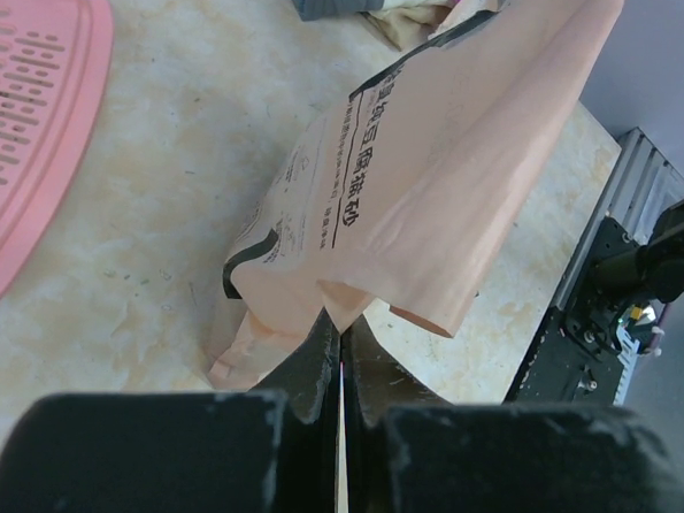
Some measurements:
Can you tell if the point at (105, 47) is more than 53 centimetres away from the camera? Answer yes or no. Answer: no
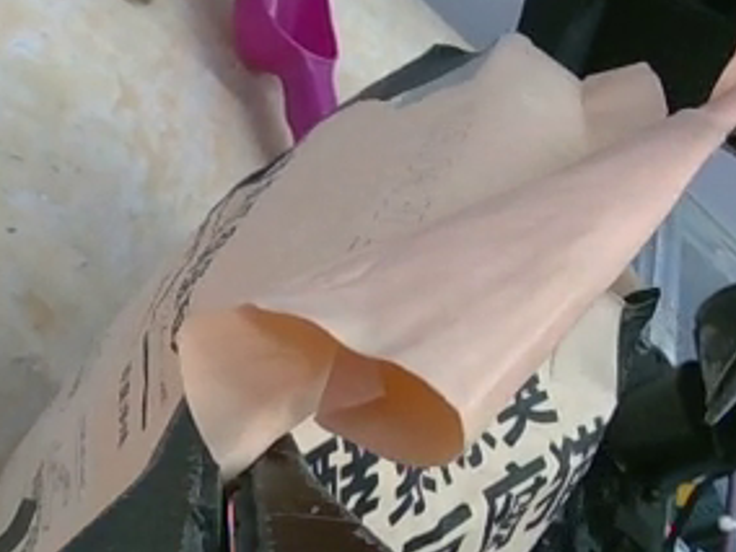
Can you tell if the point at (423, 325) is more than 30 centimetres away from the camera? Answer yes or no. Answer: no
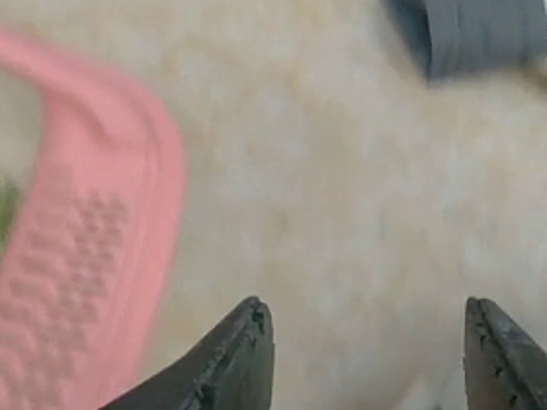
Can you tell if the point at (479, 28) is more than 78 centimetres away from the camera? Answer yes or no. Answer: no
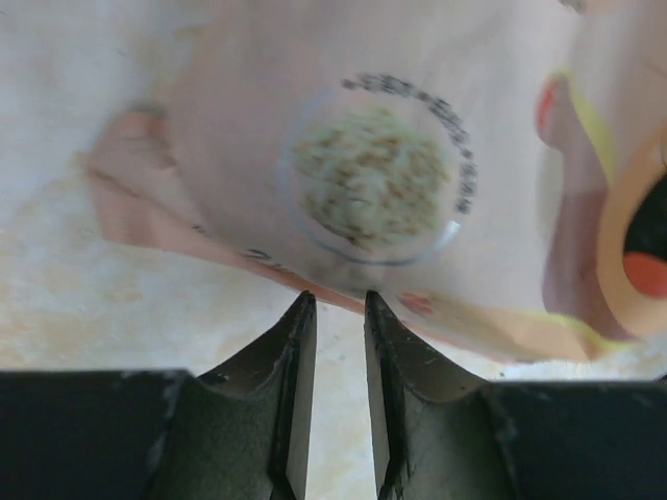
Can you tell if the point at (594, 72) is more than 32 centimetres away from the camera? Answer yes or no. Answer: no
